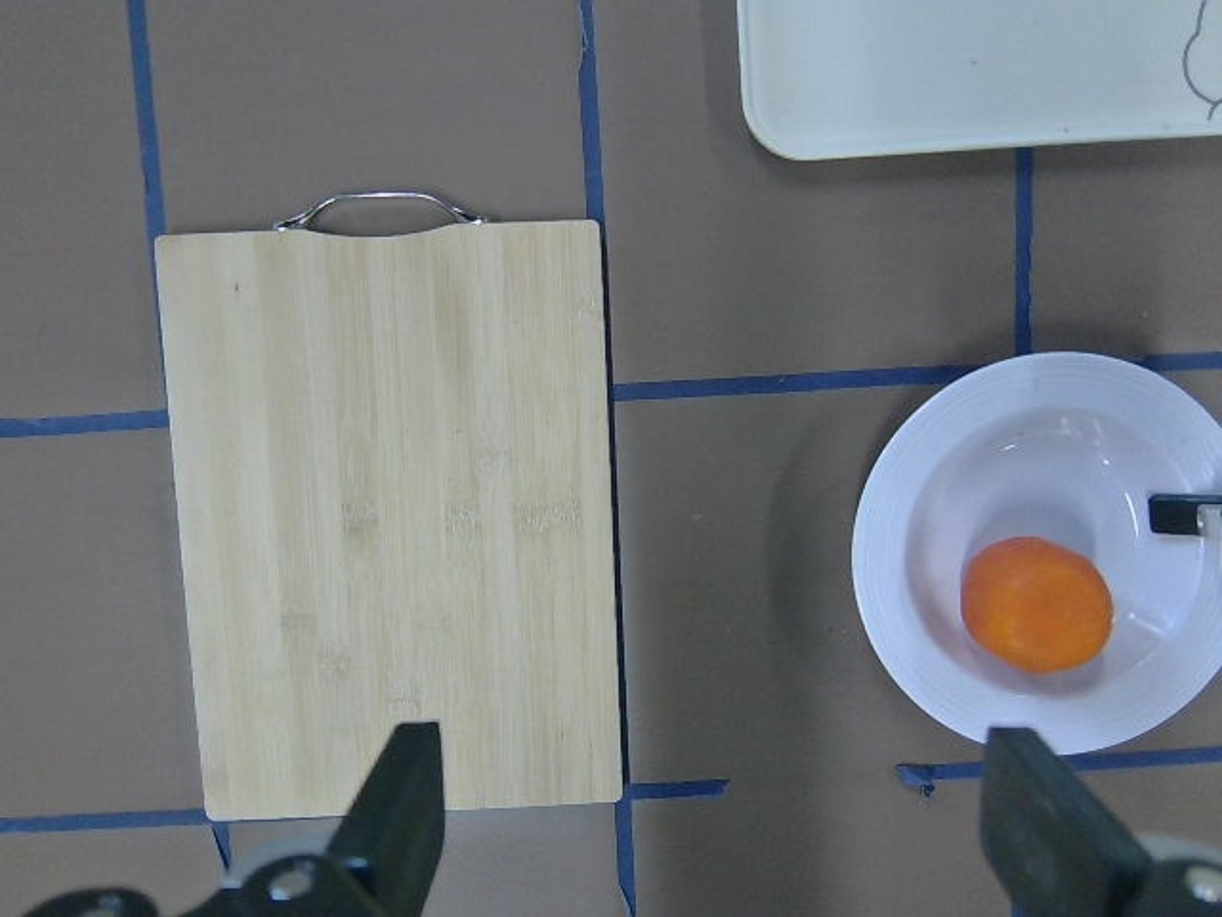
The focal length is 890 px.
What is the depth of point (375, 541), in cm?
49.8
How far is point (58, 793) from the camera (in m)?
0.520
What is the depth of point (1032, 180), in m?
0.495
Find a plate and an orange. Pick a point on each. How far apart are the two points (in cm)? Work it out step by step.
Plate: pixel (1051, 447), depth ≈ 49.6 cm
Orange: pixel (1037, 600), depth ≈ 45.1 cm
Offset across the image ≈ 8.4 cm
Depth offset = 49.6 − 45.1 = 4.5 cm
Straight-line distance = √(offset across the image² + depth offset²) = √(8.4² + 4.5²) = 9.5 cm
